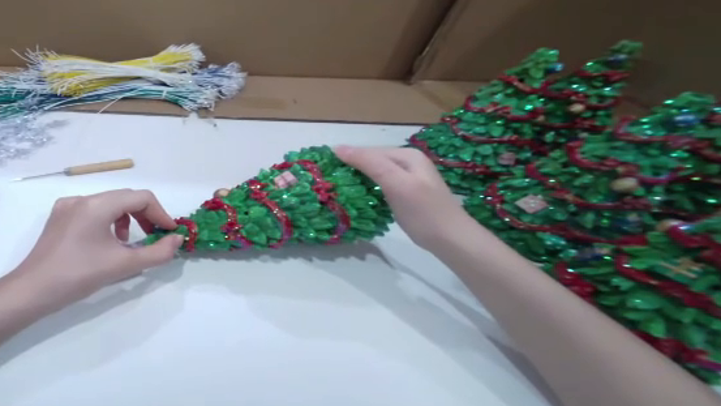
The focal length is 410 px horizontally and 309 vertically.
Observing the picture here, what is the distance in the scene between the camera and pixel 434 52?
0.72 m

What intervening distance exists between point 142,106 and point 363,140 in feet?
0.91

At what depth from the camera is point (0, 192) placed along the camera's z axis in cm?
28.6

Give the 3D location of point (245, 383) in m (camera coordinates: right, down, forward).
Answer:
(-0.063, 0.139, 0.264)

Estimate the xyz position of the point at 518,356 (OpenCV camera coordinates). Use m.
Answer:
(0.079, 0.117, 0.351)

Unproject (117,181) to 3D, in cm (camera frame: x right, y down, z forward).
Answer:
(-21.2, -1.8, 35.7)

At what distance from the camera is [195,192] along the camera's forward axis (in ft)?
1.25

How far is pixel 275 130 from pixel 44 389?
0.41 m

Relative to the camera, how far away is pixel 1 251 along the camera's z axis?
0.827 feet

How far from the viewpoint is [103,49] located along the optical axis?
79.1 cm

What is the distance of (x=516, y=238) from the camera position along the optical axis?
439 mm

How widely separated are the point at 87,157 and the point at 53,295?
233 mm

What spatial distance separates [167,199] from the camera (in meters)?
0.36

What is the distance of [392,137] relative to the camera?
0.58 meters

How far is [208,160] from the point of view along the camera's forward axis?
43.2 centimetres
